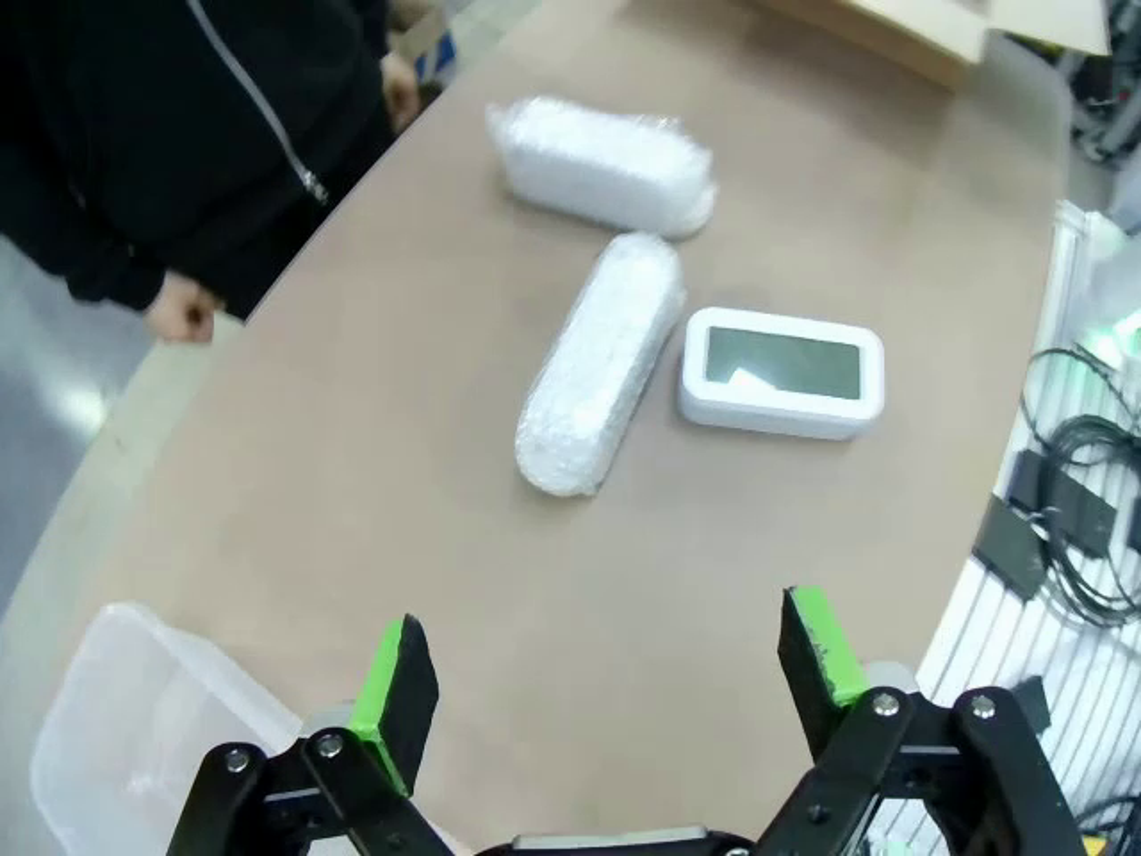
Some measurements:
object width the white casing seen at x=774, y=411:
8 centimeters
